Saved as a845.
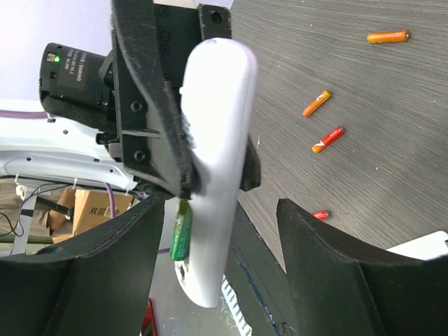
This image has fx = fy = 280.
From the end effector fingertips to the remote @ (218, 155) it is two inches.
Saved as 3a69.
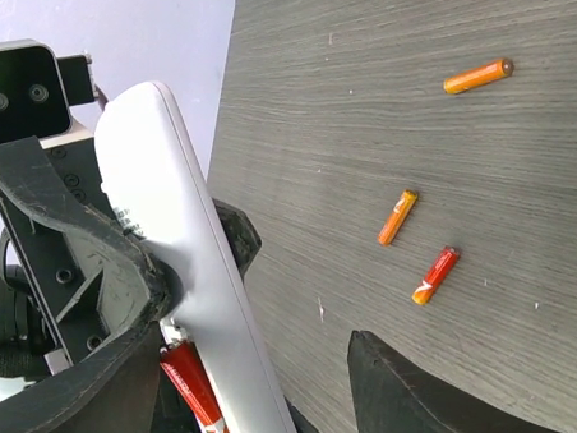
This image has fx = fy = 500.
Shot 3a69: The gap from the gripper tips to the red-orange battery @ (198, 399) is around one inch.
